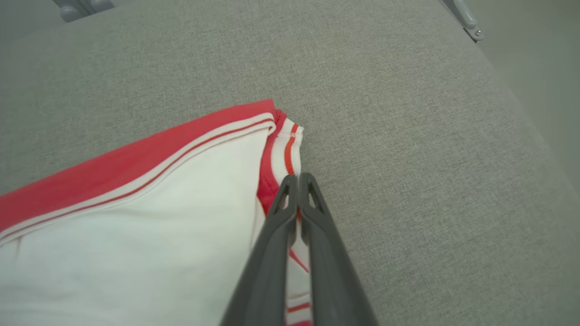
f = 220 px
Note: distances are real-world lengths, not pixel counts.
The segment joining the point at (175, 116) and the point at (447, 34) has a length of 281 millimetres.
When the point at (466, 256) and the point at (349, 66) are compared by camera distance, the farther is the point at (349, 66).
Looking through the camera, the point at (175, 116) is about 185 millimetres away.
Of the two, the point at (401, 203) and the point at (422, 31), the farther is the point at (422, 31).
